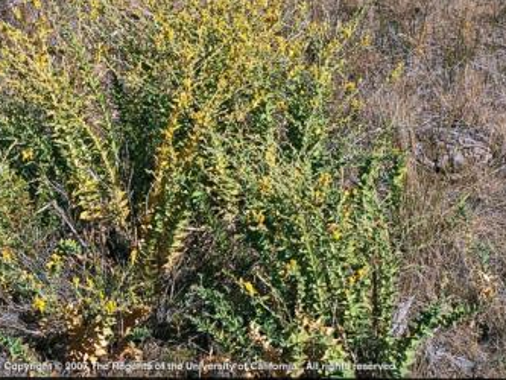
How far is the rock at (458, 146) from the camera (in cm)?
427.3
